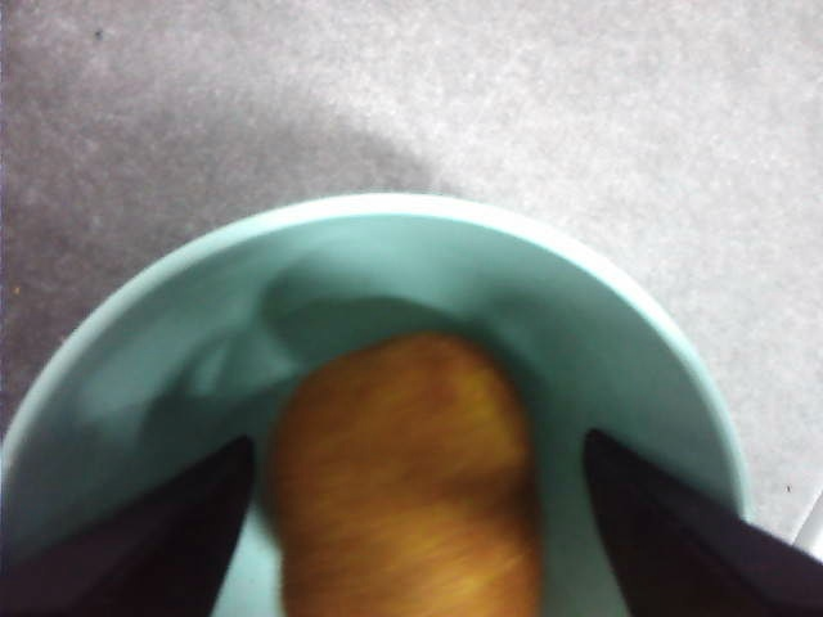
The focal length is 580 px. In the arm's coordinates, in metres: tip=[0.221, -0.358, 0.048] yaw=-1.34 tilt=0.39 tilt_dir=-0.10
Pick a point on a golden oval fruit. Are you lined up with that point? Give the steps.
Golden oval fruit: at (409, 477)
Spot straight below the gripper: (426, 449)
Error right in the picture ≈ -0.006 m
Error up in the picture ≈ 0.000 m
Picture right, in the arm's axes = (cos(yaw), sin(yaw)) = (cos(-1.34), sin(-1.34)) = (0.229, -0.973)
Picture up, in the arm's axes = (-sin(yaw), cos(yaw)) = (0.973, 0.229)
Move = error right * picture right + error up * picture up = -0.006 * (0.229, -0.973) + 0.000 * (0.973, 0.229) = (-0.001, 0.006) m
Goal = tip + move = (0.221, -0.358) + (-0.001, 0.006) = (0.220, -0.352) m
Length of the move = sqrt((-0.001)^2 + 0.006^2) = 0.006 m
Lined up (within 0.02 m)? 0.006 < 0.02, so yes
